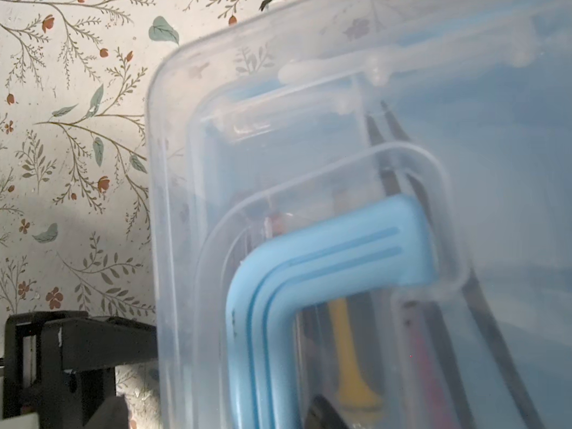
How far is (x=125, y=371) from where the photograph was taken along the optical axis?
0.236m

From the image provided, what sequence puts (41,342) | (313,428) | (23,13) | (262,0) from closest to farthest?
(313,428) < (41,342) < (262,0) < (23,13)

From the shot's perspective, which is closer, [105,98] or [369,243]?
[369,243]

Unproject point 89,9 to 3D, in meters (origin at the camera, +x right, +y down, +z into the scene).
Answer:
(-0.169, -0.166, 0.285)

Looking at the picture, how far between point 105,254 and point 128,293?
0.034 m

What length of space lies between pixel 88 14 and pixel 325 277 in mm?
313

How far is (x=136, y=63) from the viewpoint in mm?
267

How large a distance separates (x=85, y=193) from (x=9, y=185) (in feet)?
0.293

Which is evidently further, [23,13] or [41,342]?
[23,13]

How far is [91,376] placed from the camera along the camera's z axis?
17.1 centimetres

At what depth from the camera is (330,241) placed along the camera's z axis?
0.099m

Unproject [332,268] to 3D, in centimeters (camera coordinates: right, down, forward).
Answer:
(1.1, 1.3, 9.9)

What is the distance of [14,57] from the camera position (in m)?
0.302

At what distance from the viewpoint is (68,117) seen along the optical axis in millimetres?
277

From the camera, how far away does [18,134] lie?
0.289m

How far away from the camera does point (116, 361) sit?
0.509 feet

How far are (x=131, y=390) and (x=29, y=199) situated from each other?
17.4 cm

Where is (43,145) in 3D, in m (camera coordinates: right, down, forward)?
(-0.209, -0.056, 0.279)

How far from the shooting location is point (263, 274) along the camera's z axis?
9.9 centimetres

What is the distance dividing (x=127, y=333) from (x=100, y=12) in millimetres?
258

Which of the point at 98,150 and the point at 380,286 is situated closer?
the point at 380,286

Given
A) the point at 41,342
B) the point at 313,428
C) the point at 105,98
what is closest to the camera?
the point at 313,428

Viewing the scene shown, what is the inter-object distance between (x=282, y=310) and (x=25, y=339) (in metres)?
0.126
